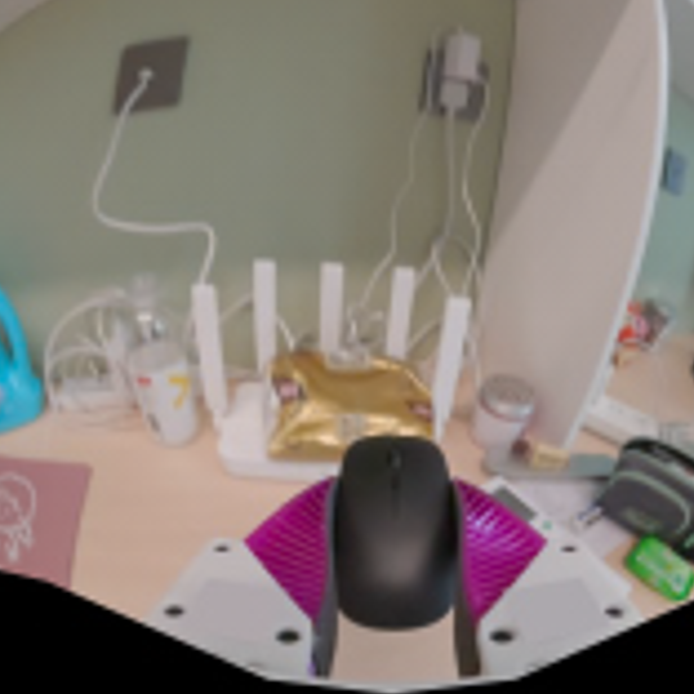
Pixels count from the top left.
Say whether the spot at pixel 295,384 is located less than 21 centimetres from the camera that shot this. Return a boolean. false
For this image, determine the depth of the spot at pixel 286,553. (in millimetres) 101 millimetres
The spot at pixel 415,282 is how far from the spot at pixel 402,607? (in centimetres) 46 centimetres
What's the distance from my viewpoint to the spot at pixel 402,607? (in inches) 4 inches
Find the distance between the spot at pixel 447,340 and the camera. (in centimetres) 36 centimetres
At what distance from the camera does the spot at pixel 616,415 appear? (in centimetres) 43 centimetres
